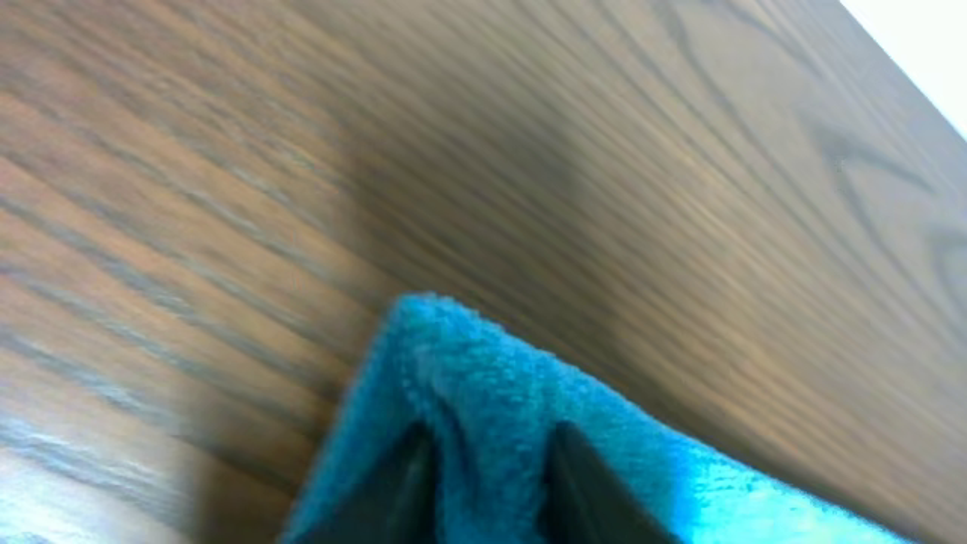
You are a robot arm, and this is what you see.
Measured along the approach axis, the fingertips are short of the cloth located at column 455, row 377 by 0.01 m.
